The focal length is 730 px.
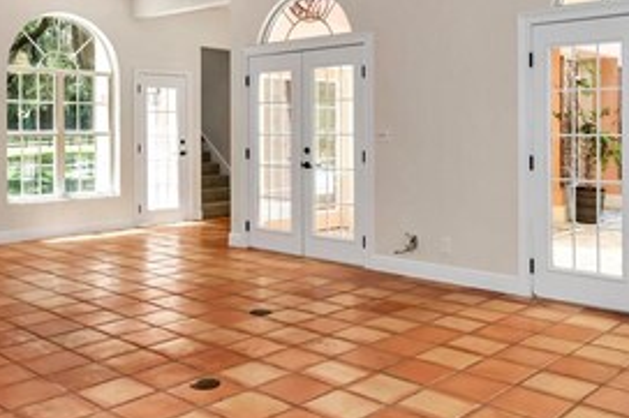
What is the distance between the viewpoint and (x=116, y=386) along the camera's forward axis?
3.60 m

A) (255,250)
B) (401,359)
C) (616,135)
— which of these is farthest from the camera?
(255,250)

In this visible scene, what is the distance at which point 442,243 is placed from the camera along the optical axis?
5.85 m

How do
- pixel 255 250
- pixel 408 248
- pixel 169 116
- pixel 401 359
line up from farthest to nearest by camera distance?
pixel 169 116 → pixel 255 250 → pixel 408 248 → pixel 401 359

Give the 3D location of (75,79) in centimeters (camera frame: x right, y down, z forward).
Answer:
(-280, -152, 830)

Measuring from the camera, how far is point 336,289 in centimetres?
560

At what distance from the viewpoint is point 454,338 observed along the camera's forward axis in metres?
4.35

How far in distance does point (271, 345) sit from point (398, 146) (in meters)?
2.43

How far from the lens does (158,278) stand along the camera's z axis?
19.8ft

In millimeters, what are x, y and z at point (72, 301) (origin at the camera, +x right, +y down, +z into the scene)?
(-1719, 637, 5251)

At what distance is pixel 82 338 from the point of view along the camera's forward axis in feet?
14.3

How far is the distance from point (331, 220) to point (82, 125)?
3544 millimetres

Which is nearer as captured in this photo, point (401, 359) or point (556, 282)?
point (401, 359)

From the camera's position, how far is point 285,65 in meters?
6.89

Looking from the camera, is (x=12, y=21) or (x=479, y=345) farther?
(x=12, y=21)

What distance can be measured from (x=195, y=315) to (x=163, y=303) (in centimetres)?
41

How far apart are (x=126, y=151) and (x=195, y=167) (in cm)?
100

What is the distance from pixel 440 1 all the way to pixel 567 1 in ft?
3.43

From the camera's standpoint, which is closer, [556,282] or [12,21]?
[556,282]

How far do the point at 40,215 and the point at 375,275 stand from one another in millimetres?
4068

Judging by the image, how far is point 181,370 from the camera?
3811 millimetres

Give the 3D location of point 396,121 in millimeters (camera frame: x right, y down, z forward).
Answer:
(685, -749, 6042)

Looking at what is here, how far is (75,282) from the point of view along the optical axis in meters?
5.84
